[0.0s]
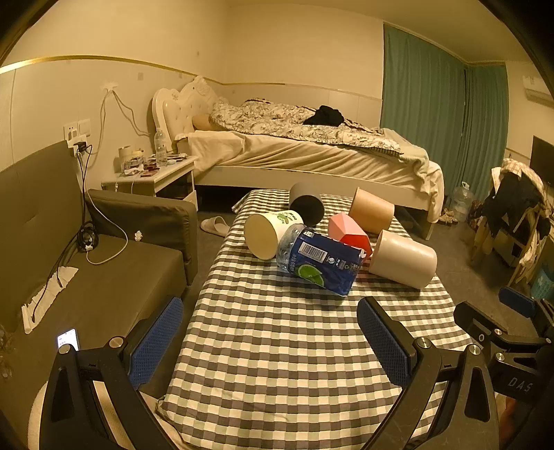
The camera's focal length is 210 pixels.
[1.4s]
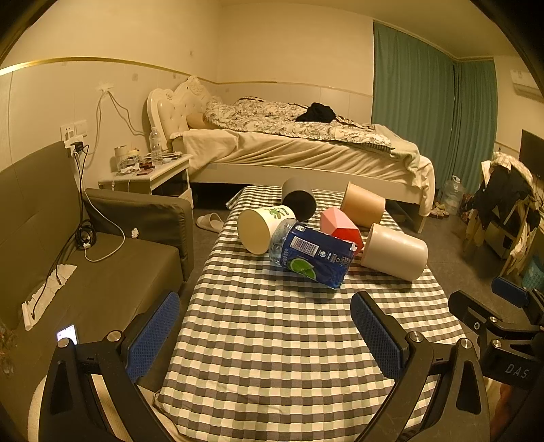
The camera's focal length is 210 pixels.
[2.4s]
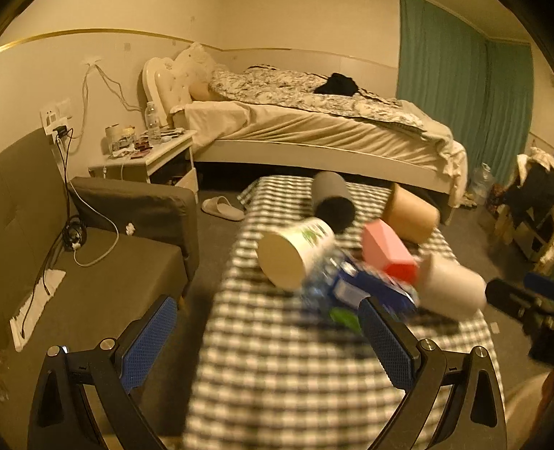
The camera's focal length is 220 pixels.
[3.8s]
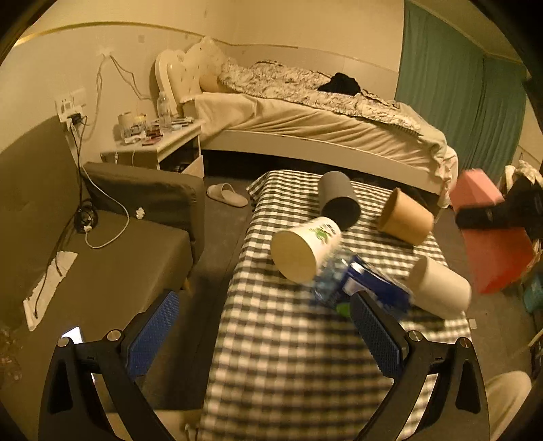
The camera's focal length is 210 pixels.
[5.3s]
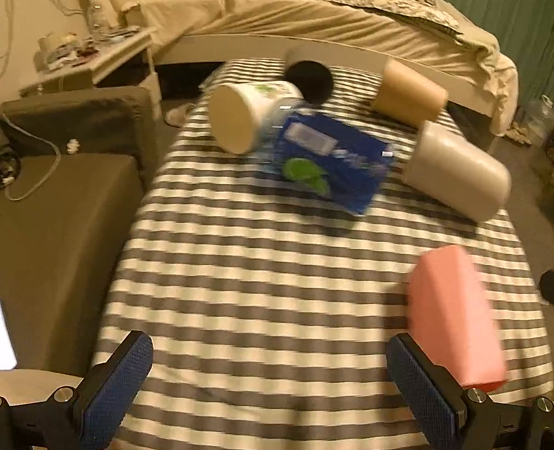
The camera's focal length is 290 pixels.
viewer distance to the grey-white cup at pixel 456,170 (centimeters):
21.8
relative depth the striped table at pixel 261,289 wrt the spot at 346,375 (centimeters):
3.4
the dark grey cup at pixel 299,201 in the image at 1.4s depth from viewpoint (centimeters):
40.0
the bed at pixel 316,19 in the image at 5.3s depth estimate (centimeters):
96.6
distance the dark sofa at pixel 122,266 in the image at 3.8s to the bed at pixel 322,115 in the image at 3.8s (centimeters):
117.6
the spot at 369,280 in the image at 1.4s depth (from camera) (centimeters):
28.4
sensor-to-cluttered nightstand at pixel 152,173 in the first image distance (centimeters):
87.3
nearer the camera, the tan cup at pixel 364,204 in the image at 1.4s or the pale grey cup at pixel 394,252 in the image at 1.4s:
pale grey cup
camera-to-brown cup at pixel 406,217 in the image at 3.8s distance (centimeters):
29.1
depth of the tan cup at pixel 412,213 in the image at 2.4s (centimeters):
30.1
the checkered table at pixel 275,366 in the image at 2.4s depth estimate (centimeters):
18.1
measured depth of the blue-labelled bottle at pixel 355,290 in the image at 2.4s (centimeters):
18.9
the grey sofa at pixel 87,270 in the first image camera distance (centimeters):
52.1
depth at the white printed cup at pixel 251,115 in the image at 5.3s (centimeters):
23.2
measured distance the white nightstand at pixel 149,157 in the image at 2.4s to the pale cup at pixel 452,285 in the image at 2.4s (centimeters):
95.7
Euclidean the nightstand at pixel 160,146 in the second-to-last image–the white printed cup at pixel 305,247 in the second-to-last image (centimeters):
78.6
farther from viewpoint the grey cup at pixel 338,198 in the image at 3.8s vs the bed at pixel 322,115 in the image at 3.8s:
bed
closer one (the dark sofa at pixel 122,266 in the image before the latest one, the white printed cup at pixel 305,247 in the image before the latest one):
white printed cup
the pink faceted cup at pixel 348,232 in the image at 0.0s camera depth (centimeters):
29.8
